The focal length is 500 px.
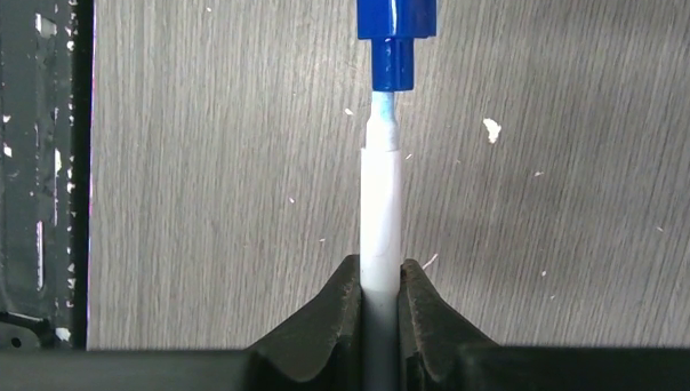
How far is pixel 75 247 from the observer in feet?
0.895

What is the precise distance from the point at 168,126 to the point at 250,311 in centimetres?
9.9

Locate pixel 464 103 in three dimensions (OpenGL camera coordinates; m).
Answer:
(0.051, 0.039, -0.208)

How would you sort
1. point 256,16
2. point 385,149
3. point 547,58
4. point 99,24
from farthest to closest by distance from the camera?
point 99,24, point 256,16, point 547,58, point 385,149

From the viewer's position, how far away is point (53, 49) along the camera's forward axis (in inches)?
9.95

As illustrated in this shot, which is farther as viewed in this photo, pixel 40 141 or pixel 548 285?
pixel 40 141

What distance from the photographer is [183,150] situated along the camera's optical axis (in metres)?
0.246

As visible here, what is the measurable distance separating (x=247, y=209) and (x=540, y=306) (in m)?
0.145

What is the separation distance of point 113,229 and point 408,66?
0.702ft

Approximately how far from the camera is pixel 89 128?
25.7cm

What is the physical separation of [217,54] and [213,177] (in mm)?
57

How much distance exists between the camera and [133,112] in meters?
0.249

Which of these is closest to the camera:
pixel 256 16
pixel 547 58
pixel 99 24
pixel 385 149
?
pixel 385 149

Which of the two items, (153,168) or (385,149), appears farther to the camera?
(153,168)

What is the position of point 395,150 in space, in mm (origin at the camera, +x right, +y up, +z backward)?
(11, 10, -106)

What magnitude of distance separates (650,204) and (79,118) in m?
0.270

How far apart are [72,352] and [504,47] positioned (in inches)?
7.81

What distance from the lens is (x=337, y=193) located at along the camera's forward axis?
23.0 cm

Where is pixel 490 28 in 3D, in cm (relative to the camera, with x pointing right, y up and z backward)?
(6.0, 6.9, -20.0)

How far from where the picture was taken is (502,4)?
0.648 feet

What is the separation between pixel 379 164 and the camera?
0.105 m

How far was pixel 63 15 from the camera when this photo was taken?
24.8 cm
